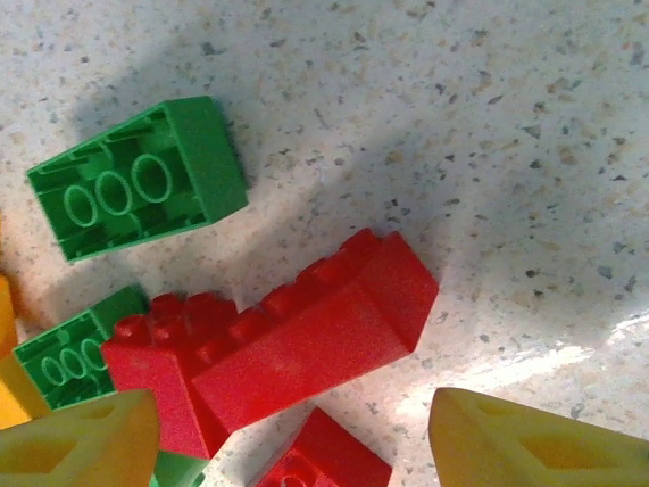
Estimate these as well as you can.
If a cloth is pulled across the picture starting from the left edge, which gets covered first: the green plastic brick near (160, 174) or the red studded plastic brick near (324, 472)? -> the green plastic brick
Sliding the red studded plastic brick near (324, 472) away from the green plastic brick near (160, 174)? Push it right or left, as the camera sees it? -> right
